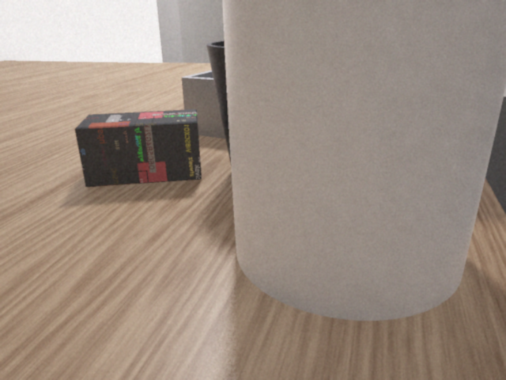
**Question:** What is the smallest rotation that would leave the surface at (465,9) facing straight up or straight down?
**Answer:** 90 degrees

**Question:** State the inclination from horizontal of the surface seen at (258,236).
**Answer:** 89 degrees

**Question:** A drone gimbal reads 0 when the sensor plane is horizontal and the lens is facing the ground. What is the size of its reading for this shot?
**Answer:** 67 degrees

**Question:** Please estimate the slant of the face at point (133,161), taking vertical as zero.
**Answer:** 0 degrees

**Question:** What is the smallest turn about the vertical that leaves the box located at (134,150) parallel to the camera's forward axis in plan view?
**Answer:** 83 degrees

